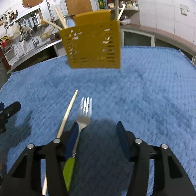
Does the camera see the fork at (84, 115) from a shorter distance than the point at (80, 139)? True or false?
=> False
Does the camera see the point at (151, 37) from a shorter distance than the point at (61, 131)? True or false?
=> False
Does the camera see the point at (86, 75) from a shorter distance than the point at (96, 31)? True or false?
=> False
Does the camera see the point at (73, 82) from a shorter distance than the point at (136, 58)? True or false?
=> True
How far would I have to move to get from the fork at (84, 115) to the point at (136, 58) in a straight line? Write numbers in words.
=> Twenty-five centimetres
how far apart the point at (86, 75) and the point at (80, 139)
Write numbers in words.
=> Sixteen centimetres
